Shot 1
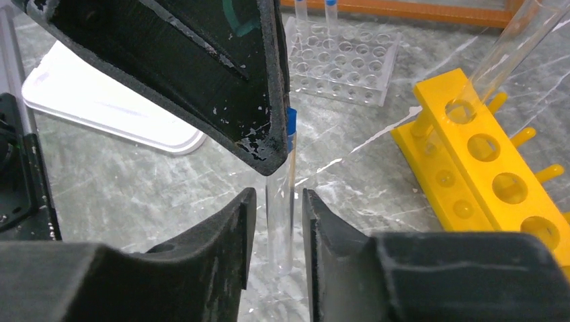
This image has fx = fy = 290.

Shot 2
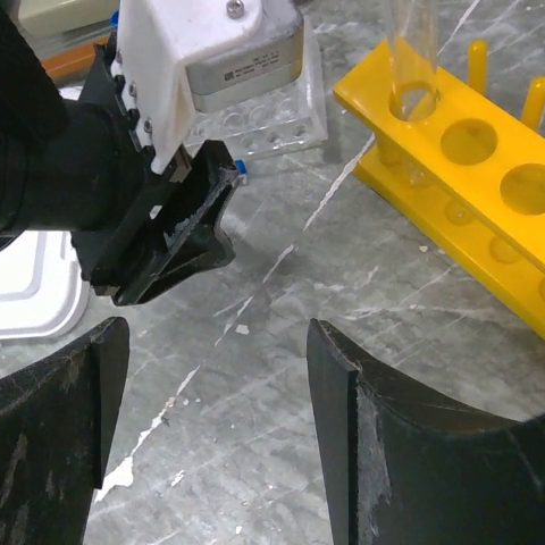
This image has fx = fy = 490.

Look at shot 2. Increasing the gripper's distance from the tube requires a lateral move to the left.
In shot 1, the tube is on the right.
